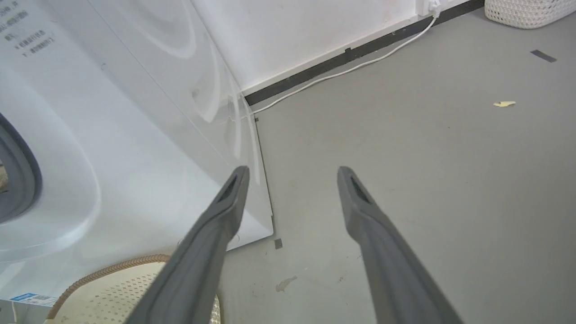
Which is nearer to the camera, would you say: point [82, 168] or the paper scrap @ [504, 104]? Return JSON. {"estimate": "point [82, 168]"}
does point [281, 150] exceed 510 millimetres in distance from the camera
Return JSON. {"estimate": true}
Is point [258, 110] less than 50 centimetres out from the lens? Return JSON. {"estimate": false}
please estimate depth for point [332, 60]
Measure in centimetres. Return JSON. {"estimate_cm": 77.1}
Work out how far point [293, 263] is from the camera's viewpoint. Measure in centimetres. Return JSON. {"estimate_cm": 44.7}
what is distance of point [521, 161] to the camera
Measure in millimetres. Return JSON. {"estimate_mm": 413}
